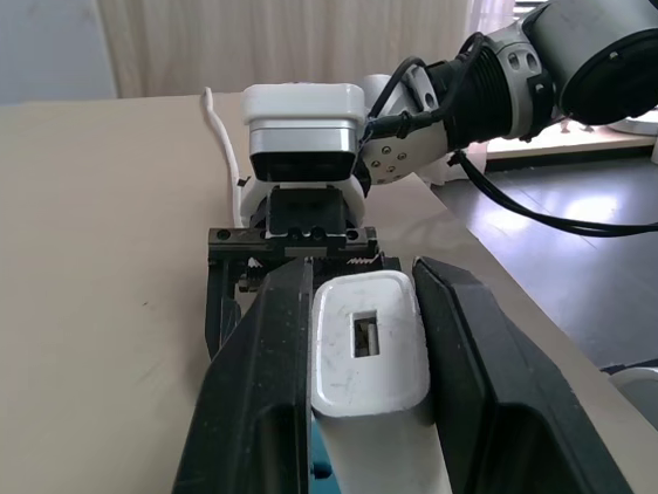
What's farther from the viewpoint: the white charger at pixel x=365, y=344 or the point at x=392, y=127? the point at x=392, y=127
The point at x=418, y=219 is it farther from camera than the point at x=397, y=461? Write 1 for yes and 0 for no. 1
how far away is the point at x=570, y=29 from the camera in this shot 10.3 inches
